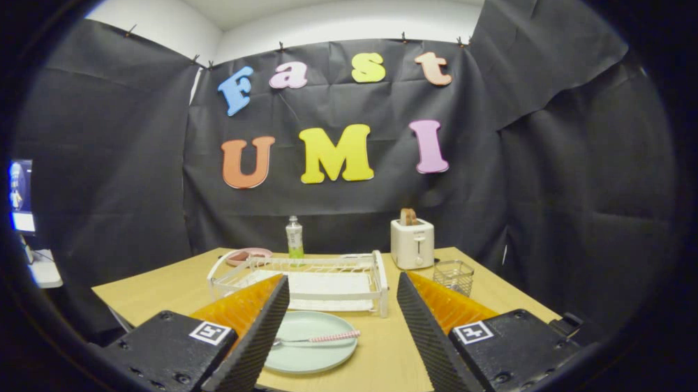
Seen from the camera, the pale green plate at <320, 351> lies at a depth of 27.8 centimeters.
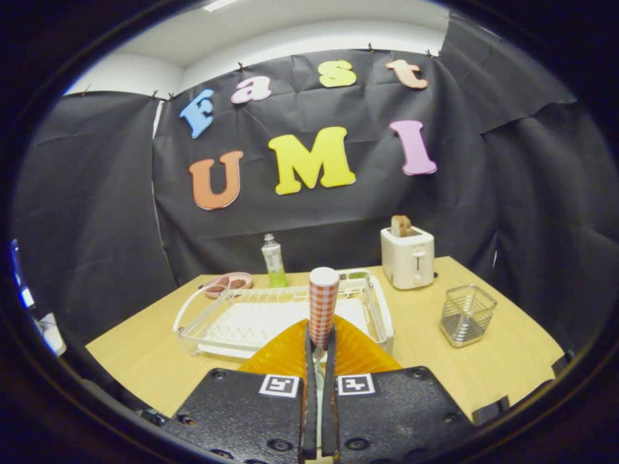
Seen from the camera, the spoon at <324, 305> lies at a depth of 9.0 centimeters.
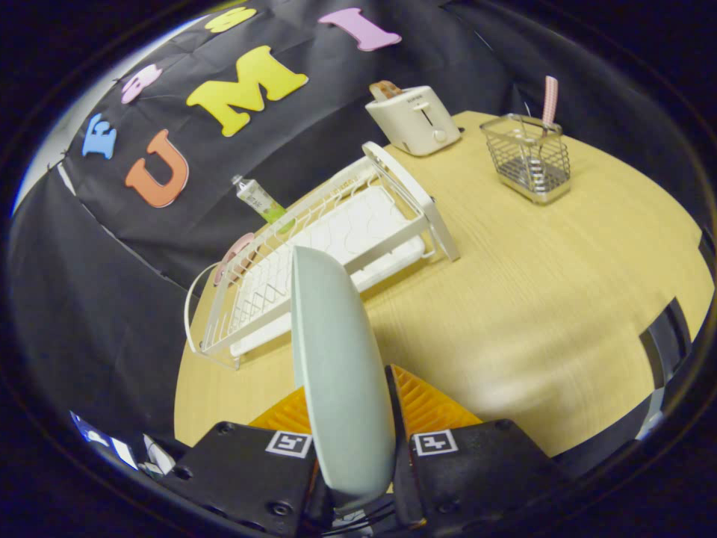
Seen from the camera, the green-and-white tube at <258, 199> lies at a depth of 52.6 centimeters.
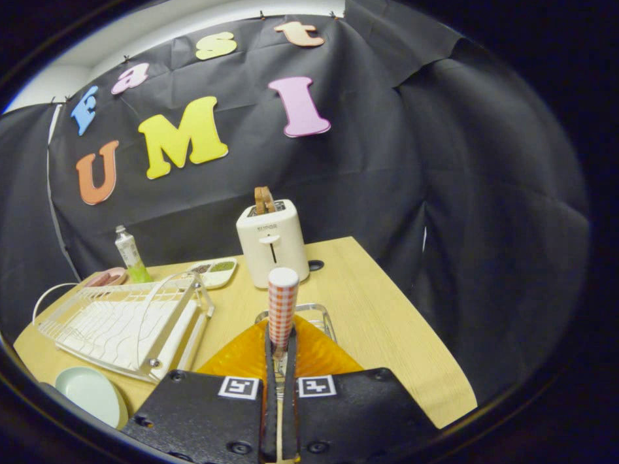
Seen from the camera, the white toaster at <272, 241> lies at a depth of 38.6 centimeters.
